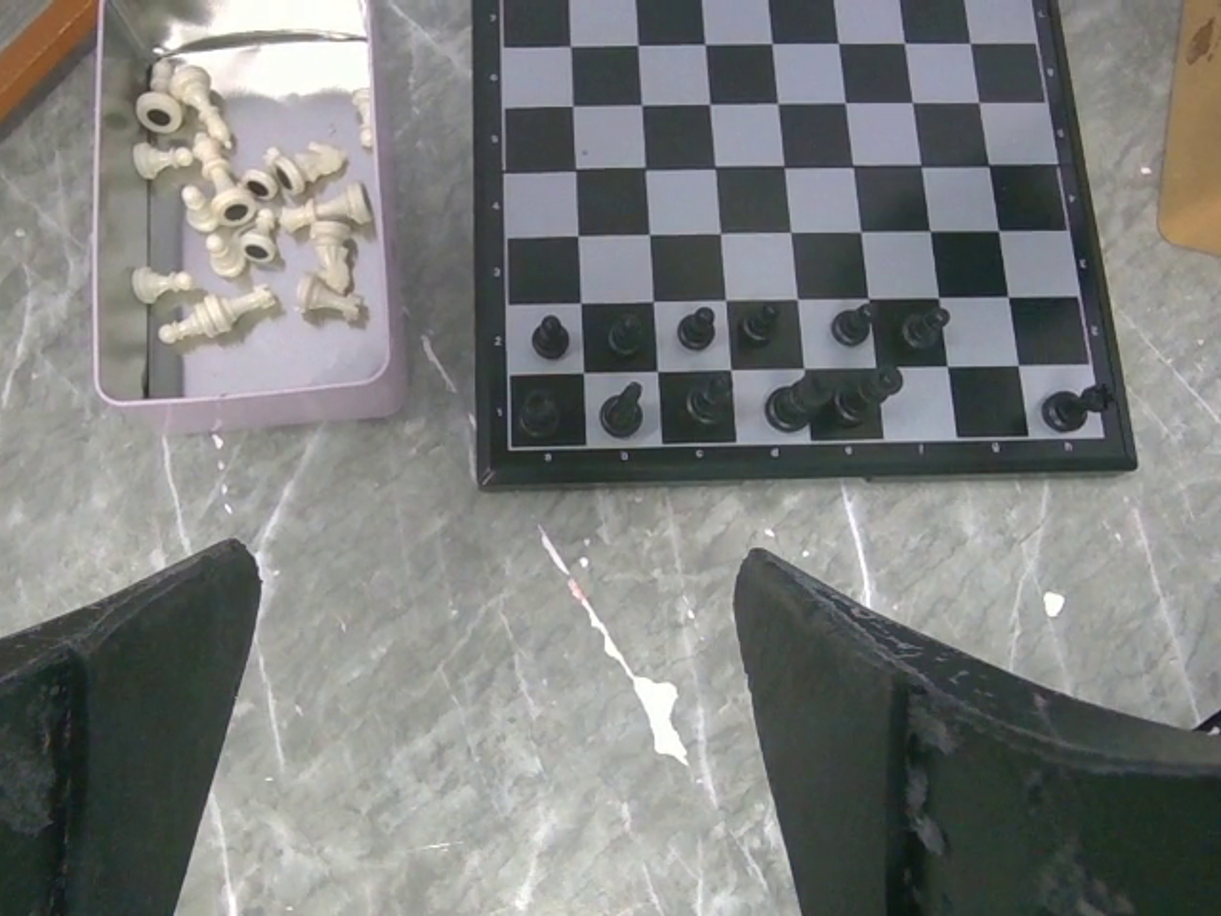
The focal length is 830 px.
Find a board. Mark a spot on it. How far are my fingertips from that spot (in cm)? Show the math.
Where the fingertips would meet: at (492, 560), depth ≈ 14.9 cm
Board: at (807, 191), depth ≈ 36.9 cm
Ahead = object depth - fingertip depth = 36.9 - 14.9 = 22.0 cm
Right of the fingertips ≈ 13.3 cm
Down from the fingertips ≈ -14.0 cm
Distance = √(ahead² + right² + down²) = √(22.0² + 13.3² + (-14.0)²) = 29.3 cm
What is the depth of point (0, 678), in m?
0.082
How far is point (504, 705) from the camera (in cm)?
34.1
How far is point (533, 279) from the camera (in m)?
0.360
